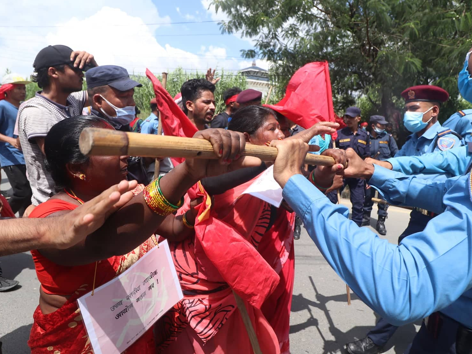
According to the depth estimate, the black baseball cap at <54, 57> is 1.79 metres from the camera.
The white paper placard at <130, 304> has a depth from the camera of 1.04 metres.
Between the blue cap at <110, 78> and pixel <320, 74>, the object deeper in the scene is the blue cap at <110, 78>.
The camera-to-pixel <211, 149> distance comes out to 0.87 metres.
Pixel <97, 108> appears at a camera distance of 1.97 metres.
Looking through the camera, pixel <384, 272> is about 0.78 metres away.
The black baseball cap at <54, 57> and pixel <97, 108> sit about 0.28 metres from each other.
